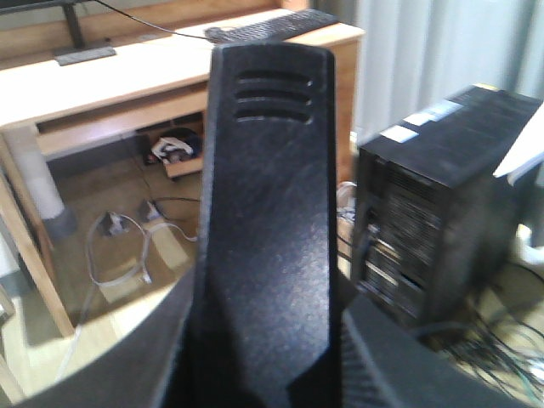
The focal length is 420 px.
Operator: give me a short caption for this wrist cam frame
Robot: A dark gripper part hangs in front of a wooden desk with a keyboard on it and loose cables below.
Operator: What's the camera's distance to the point located at (268,170)?
Robot: ~4.2 in
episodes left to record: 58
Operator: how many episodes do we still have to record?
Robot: There are 58 episodes left to record.
Operator: Tell which is farther away: the spot at (106,136) or the spot at (398,70).
Robot: the spot at (398,70)
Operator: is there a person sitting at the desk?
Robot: No, nobody is sitting at the desk.
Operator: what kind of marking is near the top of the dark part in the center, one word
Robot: Grooves
